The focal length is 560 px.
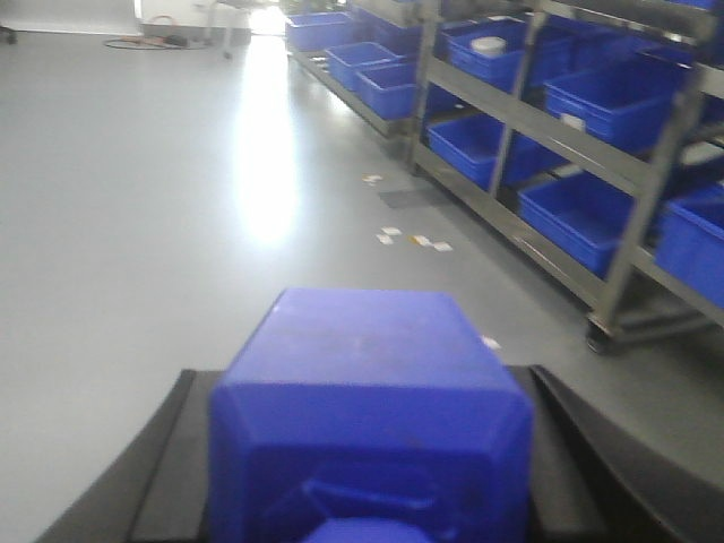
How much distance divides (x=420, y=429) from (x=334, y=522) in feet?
0.053

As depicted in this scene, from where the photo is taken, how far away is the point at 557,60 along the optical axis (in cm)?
220.6

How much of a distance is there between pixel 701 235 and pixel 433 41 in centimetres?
153.8

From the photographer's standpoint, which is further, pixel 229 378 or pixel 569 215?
pixel 569 215

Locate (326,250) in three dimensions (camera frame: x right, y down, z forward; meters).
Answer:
(-0.127, -0.008, 2.094)

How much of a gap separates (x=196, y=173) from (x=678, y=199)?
1.915 m

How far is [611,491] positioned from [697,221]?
1.463 m

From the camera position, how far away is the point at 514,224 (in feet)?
6.800

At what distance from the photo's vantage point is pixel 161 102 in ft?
10.847

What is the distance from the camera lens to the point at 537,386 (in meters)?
0.107

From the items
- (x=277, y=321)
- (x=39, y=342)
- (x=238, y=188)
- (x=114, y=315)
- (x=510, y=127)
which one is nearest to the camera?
(x=277, y=321)

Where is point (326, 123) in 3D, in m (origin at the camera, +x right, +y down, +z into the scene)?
(-0.200, -0.762, 3.303)

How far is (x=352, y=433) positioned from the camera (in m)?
0.074

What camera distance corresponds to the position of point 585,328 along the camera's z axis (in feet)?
5.971

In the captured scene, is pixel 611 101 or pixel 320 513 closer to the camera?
pixel 320 513

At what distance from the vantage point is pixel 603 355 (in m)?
1.712

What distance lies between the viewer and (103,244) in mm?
1976

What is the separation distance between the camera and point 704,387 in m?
1.632

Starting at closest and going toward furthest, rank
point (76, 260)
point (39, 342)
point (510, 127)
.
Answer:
point (39, 342) → point (76, 260) → point (510, 127)

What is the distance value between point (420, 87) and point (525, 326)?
131.5 cm

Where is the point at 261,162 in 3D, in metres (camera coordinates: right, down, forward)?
(-0.480, -0.442, 2.731)

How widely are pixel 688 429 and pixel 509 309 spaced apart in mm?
604
